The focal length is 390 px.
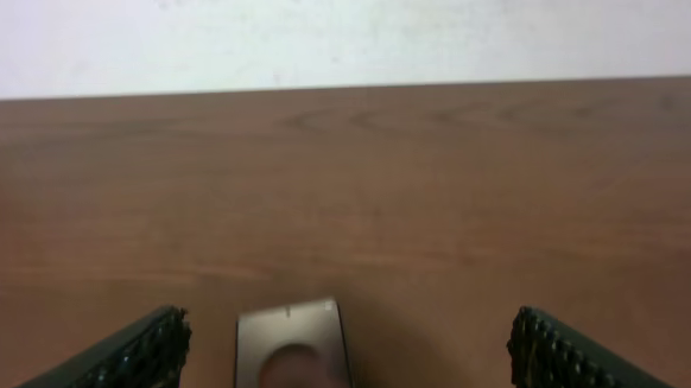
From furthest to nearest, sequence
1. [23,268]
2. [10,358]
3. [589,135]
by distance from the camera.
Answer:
1. [589,135]
2. [23,268]
3. [10,358]

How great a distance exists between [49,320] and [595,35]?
73.2 centimetres

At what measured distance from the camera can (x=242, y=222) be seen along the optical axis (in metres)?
0.371

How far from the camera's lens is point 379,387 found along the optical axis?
0.254 metres

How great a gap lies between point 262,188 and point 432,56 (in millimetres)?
328

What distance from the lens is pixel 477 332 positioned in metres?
0.281

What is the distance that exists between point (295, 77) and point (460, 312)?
41.3 centimetres

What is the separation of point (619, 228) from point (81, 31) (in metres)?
0.673

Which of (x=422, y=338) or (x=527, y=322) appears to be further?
(x=422, y=338)

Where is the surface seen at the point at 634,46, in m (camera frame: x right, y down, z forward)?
(0.442, -0.225, 0.575)

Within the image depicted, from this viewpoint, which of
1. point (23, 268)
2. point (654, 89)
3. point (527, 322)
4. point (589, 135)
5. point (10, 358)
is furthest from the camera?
point (654, 89)

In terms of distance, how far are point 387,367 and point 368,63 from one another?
429 millimetres

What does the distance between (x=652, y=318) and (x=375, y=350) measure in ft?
0.701

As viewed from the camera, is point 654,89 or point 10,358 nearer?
point 10,358

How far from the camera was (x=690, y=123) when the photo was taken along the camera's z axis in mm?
497

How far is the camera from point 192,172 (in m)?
0.429

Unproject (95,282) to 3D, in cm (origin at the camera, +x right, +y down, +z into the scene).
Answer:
(-20.7, 7.4, 31.9)

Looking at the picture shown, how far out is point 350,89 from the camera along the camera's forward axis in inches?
22.57

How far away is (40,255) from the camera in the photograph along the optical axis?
0.342m

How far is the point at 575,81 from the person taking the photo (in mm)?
594

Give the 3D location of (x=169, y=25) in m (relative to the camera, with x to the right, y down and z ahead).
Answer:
(-0.234, -0.224, 0.511)

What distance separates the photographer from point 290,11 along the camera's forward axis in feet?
1.669

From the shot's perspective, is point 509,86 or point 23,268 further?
point 509,86
